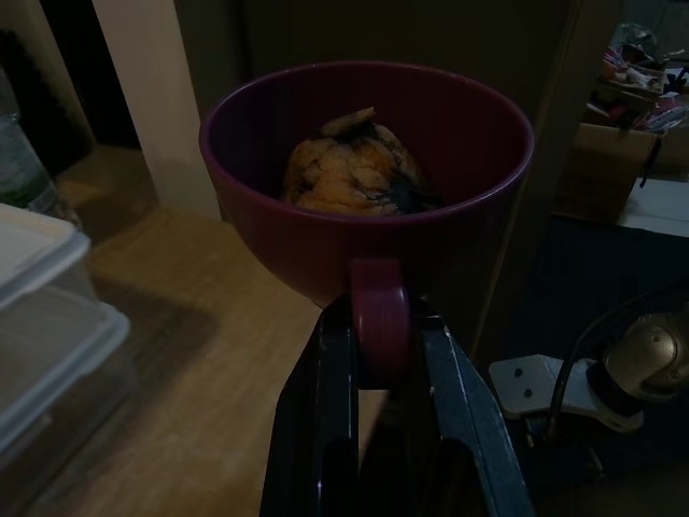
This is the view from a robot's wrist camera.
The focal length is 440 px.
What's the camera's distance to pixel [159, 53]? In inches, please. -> 24.7in
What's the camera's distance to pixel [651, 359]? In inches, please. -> 13.2in
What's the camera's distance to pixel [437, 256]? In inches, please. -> 4.1in
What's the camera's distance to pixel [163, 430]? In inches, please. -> 13.0in
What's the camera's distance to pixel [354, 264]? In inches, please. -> 3.8in
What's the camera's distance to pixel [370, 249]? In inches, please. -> 3.7in
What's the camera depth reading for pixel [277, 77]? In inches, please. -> 6.2in
